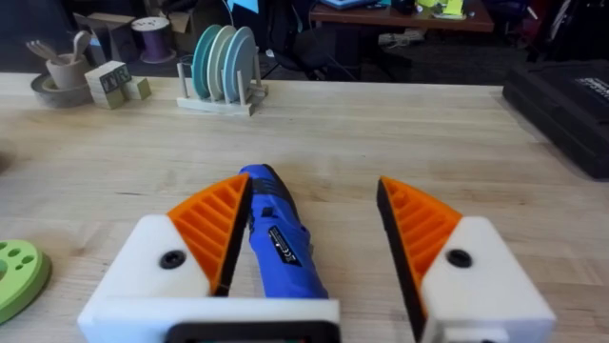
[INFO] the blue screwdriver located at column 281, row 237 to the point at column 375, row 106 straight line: 12.5 inches
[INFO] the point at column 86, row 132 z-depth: 19.6 inches
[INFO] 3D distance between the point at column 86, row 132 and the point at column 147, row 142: 3.9 inches
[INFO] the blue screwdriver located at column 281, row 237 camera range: 12.2 inches
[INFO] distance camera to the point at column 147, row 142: 18.9 inches
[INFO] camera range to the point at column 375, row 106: 21.7 inches
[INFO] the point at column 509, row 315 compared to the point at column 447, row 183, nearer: the point at column 509, row 315
